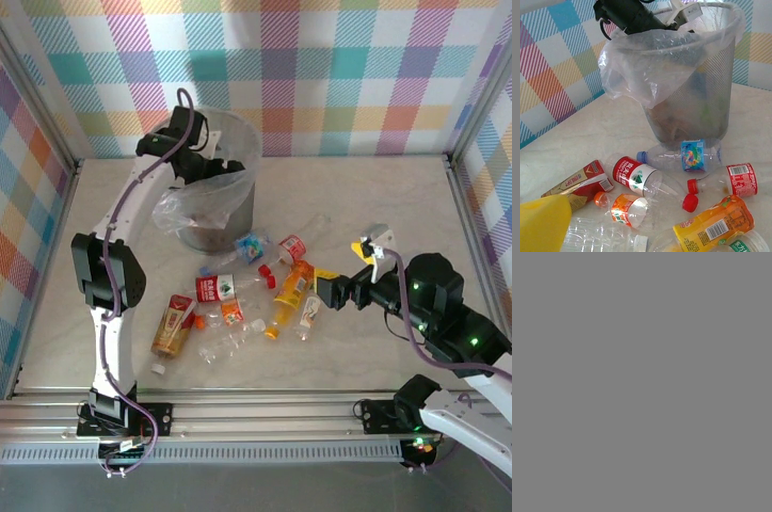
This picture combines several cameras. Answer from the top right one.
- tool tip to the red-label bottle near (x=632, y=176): 35 cm
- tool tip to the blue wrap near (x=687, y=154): 34 cm
